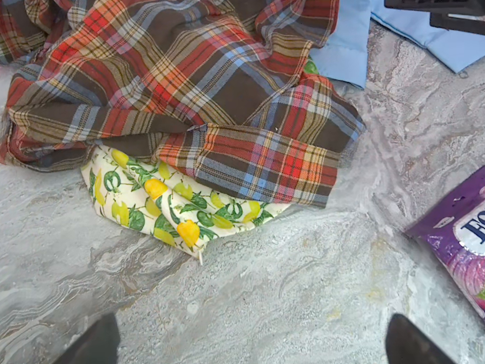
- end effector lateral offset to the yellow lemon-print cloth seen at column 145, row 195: 0.102 m left
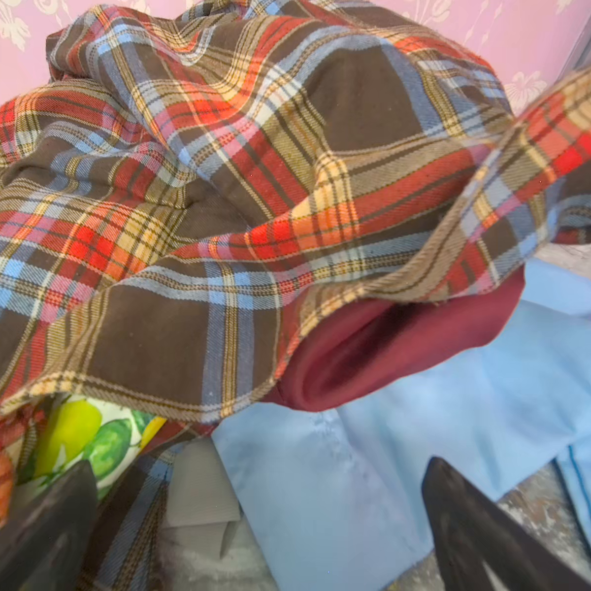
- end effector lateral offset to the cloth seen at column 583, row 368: 0.146 m right
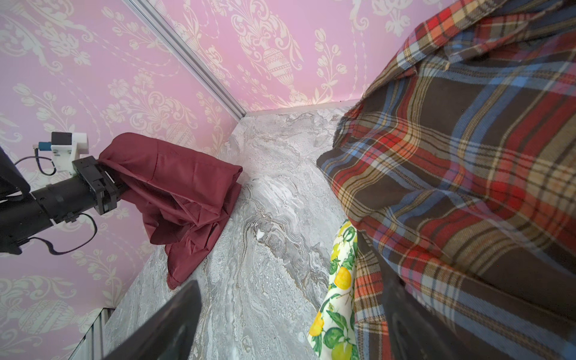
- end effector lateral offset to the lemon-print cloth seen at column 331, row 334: 0.044 m right
